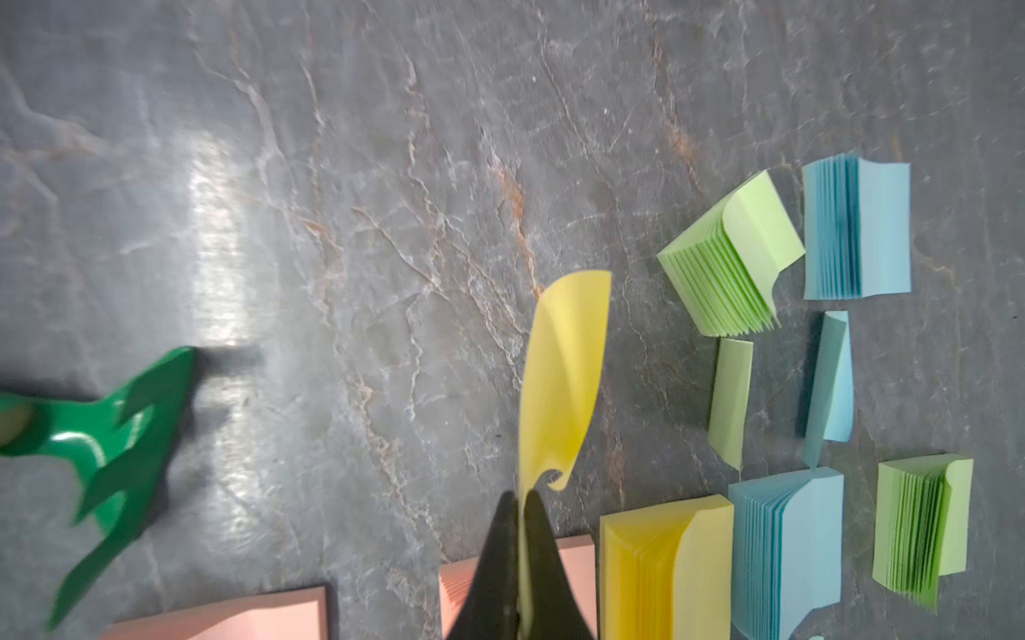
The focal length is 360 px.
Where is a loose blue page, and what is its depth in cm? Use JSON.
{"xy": [832, 383], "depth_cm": 22.3}
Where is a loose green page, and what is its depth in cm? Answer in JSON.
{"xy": [731, 405], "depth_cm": 20.3}
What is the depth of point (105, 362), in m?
0.14
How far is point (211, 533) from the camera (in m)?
0.15
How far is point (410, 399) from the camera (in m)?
0.16
